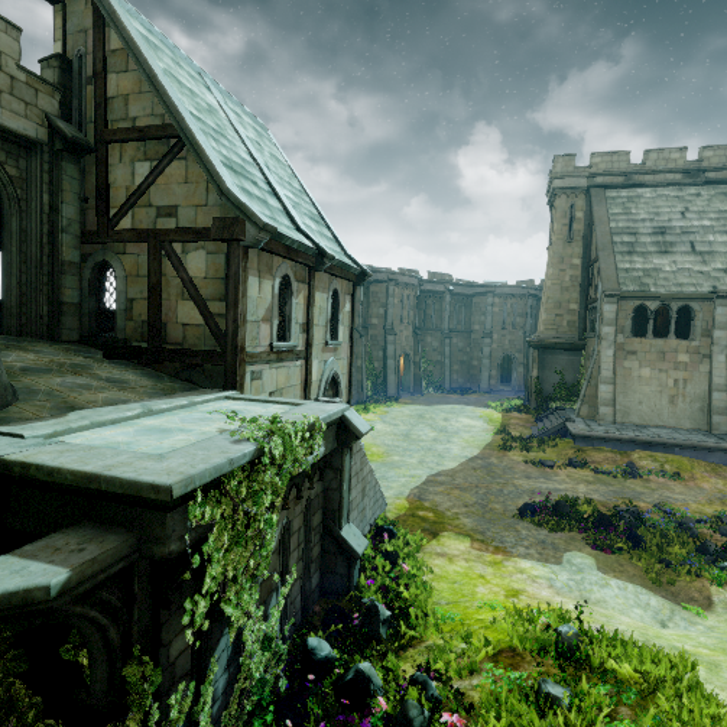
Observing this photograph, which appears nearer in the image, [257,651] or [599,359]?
[257,651]

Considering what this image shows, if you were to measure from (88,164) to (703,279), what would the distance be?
2643cm

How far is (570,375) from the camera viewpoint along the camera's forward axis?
2920 centimetres

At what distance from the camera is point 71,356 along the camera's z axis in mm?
10385

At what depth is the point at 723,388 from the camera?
72.0ft

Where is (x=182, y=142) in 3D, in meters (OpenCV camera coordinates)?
(-4.17, -5.12, 10.63)

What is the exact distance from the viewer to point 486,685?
640 cm

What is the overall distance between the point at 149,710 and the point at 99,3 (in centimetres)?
1421

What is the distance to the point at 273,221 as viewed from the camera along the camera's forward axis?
11943 millimetres

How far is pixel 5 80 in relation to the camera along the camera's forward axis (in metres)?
9.92

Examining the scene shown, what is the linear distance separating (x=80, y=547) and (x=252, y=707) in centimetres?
419

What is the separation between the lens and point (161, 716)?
5111mm

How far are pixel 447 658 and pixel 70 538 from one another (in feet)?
18.7

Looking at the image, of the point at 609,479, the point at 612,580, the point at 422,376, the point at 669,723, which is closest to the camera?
the point at 669,723

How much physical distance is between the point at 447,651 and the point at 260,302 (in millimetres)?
8239

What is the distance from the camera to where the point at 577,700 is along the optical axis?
5.70m

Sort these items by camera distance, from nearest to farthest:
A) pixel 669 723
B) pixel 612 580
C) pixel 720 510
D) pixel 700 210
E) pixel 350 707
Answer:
pixel 669 723
pixel 350 707
pixel 612 580
pixel 720 510
pixel 700 210

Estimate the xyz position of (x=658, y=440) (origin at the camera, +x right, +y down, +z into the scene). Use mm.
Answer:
(12805, 3307, 20011)

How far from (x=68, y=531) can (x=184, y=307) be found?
23.1 ft

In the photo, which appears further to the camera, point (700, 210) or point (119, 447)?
point (700, 210)

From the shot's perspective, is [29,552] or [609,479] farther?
[609,479]

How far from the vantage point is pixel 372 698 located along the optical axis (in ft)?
20.1

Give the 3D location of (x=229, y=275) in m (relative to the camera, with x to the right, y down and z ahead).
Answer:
(-3.01, -1.98, 10.35)
